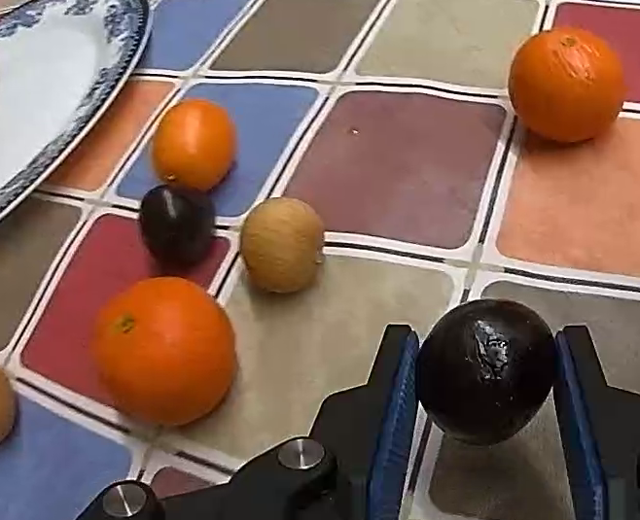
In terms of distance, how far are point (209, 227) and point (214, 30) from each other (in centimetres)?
14.0

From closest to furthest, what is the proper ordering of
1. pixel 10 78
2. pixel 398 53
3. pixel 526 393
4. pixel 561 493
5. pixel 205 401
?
pixel 526 393, pixel 561 493, pixel 205 401, pixel 398 53, pixel 10 78

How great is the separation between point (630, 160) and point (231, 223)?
0.450 feet

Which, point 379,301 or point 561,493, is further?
point 379,301

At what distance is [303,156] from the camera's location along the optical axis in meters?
0.215

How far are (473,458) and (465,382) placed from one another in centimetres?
4.8

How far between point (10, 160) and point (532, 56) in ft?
0.788

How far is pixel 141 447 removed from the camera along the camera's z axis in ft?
0.547

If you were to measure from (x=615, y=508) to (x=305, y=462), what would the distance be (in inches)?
1.70

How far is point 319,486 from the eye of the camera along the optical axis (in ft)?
0.267

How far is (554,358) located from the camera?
107mm

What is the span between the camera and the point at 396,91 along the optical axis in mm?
224

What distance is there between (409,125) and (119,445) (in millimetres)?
147

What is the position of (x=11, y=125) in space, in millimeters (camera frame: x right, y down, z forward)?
(-169, -63, 283)

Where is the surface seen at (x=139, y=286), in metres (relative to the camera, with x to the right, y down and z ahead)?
(-0.050, 0.008, 0.160)

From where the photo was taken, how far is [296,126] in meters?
0.225

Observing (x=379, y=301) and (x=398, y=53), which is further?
(x=398, y=53)

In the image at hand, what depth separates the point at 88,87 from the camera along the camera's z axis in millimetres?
273

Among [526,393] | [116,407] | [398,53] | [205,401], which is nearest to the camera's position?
[526,393]

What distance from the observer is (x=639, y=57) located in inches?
8.04

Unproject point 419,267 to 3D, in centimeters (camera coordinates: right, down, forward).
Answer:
(2.9, 0.2, 17.6)

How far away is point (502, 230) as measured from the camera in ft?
0.575
